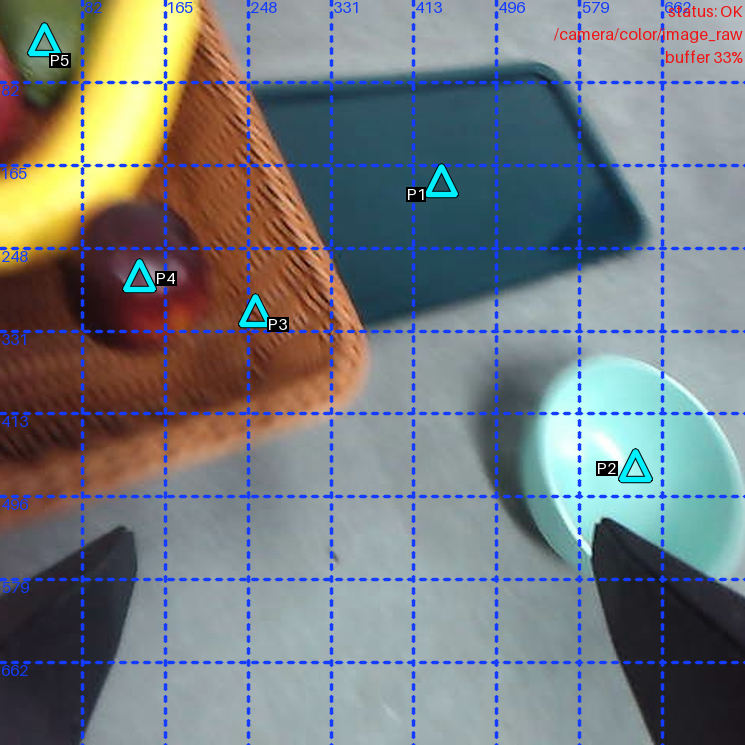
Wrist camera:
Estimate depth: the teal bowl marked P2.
42.0 cm
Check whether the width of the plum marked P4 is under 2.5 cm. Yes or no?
no
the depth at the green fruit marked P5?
32.5 cm
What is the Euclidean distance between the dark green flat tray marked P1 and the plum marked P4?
23.4 cm
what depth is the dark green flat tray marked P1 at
45.4 cm
